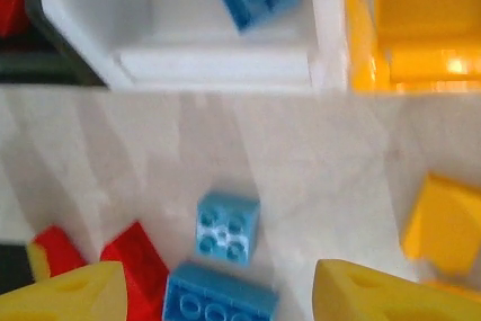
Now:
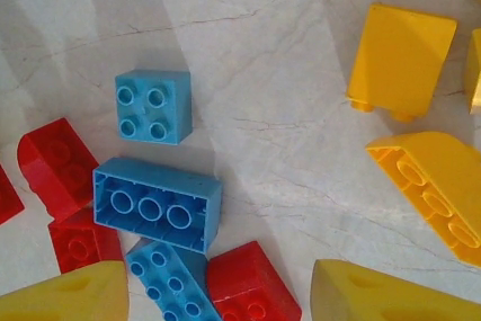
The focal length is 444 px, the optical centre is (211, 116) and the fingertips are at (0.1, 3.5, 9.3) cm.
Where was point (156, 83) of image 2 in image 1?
[236, 214]
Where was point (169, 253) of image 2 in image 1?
out of view
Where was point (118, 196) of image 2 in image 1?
[186, 300]
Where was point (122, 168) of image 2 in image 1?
[193, 277]
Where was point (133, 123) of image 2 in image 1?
[211, 243]
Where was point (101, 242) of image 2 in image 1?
out of view
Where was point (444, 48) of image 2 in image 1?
out of view
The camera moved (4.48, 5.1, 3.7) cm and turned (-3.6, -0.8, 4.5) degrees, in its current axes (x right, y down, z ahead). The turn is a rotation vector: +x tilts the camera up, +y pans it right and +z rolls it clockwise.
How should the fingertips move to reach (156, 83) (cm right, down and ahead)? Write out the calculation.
Match in image 1: (236, 214)
Lens distortion: small
Corrected for the turn = (236, 214) rotated by (3.6, 0.8, -4.5) degrees = (248, 183)
Disparity in y = 183 - 83 = 100 px
Pixels from centre = 183 - 116 = 67 px
Depth = (focal length · move down - pixels from centre · move ahead) / disparity = (444 · 5.1 - 67 · 3.7) / 100 = (2264.4 - 247.9) / 100 = 2016.5 / 100 = 20.2 cm
Right of the camera = (x - centre x) · depth / focal length = (156 - 211) · 20.2 / 444 = -2.5 cm
Down from the camera = (y - centre y) · depth / focal length = (83 - 116) · 20.2 / 444 = -1.5 cm
Offset = (right, down, depth) - fingertips = (-2.5, -1.5, 20.2) - (0.1, 3.5, 9.3) = (-2.6, -5.0, 10.9) cm
Between the fingers? no
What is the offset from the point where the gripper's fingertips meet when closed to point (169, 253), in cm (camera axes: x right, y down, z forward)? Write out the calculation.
Match in image 1: out of view, so can't triangulate
Depth ≈ 22.8 cm
Right of the camera = (x - centre x) · depth / focal length = (169 - 211) · 22.8 / 444 = -2.2 cm
Down from the camera = (y - centre y) · depth / focal length = (253 - 116) · 22.8 / 444 = 7.0 cm
Offset = (right, down, depth) - fingertips = (-2.2, 7.0, 22.8) - (0.1, 3.5, 9.3) = (-2.3, 3.5, 13.5) cm
Between the fingers? no
